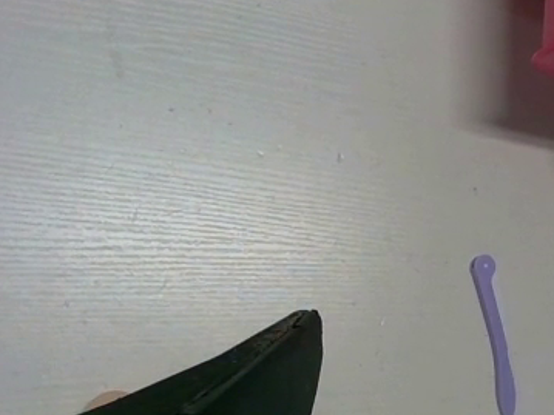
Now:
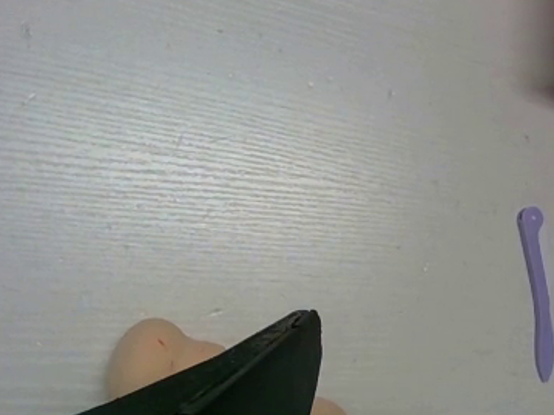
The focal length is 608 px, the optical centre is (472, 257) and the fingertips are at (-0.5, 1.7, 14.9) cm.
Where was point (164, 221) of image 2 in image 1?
[121, 295]
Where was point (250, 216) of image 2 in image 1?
[207, 284]
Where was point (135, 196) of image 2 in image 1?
[91, 273]
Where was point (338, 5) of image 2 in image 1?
[285, 77]
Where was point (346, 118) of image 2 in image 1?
[297, 183]
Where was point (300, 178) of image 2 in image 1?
[254, 243]
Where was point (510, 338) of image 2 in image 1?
[470, 384]
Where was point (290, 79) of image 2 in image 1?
[241, 150]
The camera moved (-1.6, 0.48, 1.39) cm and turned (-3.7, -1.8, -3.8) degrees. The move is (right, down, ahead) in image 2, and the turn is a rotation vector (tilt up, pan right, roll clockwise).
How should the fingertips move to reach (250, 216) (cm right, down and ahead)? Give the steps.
In image 1: (207, 284)
Lens distortion: small
Corrected for the turn = (207, 284) rotated by (3.7, 1.8, 3.8) degrees = (229, 228)
Shift in x = 229 - 250 = -21 px
Pixels from centre = 229 - 472 = -243 px
Depth = (focal length * move right - pixels from centre * move ahead) / shift = (608 * (-1.6) - (-243) * 1.39) / (-21) = (-972.8 - (-337.77)) / (-21) = -635.03 / (-21) = 30.2 cm
Right of the camera = (x - centre x) * depth / focal length = (250 - 472) * 30.2 / 608 = -11.0 cm
Down from the camera = (y - centre y) * depth / focal length = (216 - 257) * 30.2 / 608 = -2.0 cm
From the fingertips = (right, down, depth) - fingertips = (-11.0, -2.0, 30.2) - (-0.5, 1.7, 14.9) = (-10.5, -3.7, 15.3) cm
Between the fingers? no
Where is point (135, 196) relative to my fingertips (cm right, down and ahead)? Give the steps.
In image 1: (91, 273)
Lens distortion: small
Corrected for the turn = (91, 273) rotated by (3.7, 1.8, 3.8) degrees = (118, 210)
Shift in x = 118 - 135 = -17 px
Pixels from centre = 118 - 472 = -354 px
Depth = (focal length * move right - pixels from centre * move ahead) / shift = (608 * (-1.6) - (-354) * 1.39) / (-17) = (-972.8 - (-492.06)) / (-17) = -480.74 / (-17) = 28.3 cm
Right of the camera ≈ -15.9 cm
Down from the camera ≈ -2.9 cm
From the fingertips = (right, down, depth) - fingertips = (-15.9, -2.9, 28.3) - (-0.5, 1.7, 14.9) = (-15.4, -4.6, 13.4) cm
Between the fingers? no
